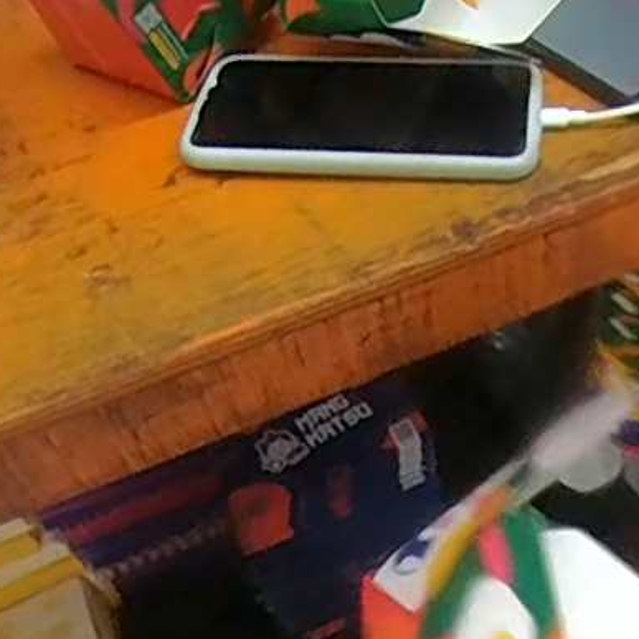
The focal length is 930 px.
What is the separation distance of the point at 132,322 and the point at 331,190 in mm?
109

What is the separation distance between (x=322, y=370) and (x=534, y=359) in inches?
27.85

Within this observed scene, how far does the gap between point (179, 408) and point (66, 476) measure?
57 millimetres

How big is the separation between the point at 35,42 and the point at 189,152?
17.4 centimetres

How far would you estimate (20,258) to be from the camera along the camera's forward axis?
443 mm

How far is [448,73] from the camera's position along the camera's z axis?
473 millimetres

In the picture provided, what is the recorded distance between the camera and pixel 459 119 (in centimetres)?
48.1

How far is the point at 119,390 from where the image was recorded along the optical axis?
39.1 centimetres

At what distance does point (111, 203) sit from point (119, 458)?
0.12 meters

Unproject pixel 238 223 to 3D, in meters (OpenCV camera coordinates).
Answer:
(-0.037, -0.045, 0.433)

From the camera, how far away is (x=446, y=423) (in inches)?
46.13

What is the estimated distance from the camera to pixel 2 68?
0.55 m

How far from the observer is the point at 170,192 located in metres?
0.46

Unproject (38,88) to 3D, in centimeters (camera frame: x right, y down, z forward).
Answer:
(-15.6, -13.0, 53.2)

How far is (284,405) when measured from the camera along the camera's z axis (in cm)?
43.6

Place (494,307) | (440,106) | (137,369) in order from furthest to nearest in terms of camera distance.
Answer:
(440,106)
(494,307)
(137,369)

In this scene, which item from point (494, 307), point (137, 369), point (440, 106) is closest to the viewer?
point (137, 369)

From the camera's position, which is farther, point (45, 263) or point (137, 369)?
point (45, 263)

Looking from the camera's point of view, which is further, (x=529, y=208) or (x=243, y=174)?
(x=243, y=174)

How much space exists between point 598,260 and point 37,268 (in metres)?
0.26

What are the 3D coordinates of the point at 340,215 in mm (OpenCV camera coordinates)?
(10, -48, 427)

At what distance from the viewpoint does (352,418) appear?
820 millimetres

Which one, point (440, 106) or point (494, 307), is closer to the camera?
point (494, 307)
